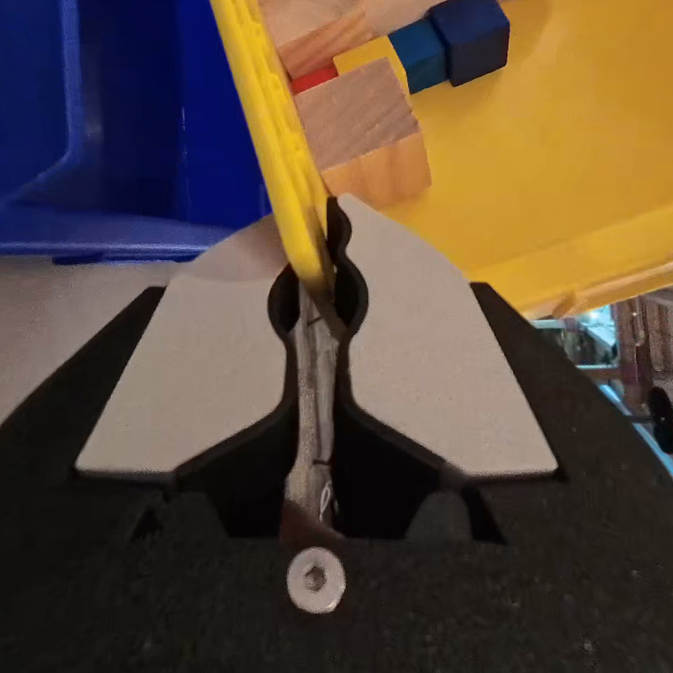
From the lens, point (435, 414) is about 2.9 inches away.
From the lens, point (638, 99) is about 7.4 inches away.
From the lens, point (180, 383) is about 3.0 inches away.
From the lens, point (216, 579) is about 2.1 inches away.
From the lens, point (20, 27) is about 3.4 inches away.
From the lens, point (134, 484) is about 2.6 inches away.
